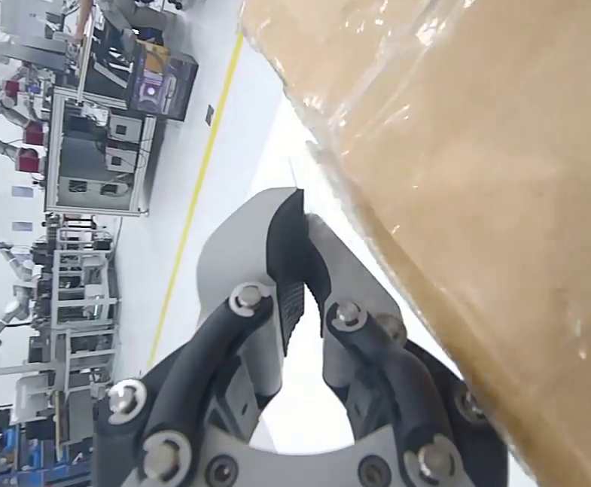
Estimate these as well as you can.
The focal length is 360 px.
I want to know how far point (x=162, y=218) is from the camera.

around 3.27 metres

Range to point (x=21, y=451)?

around 5.02 metres

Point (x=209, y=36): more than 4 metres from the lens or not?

no

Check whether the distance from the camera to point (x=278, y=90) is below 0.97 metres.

no

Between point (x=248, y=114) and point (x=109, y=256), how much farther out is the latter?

around 3.48 metres

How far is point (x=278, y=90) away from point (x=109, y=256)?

around 4.70 metres

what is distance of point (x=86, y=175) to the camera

around 3.35 metres

